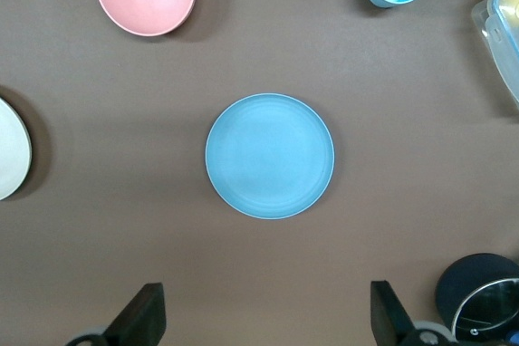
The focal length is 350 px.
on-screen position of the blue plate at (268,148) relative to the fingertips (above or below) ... above
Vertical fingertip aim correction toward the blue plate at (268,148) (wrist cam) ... up
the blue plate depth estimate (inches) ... 22.3
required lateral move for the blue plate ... left
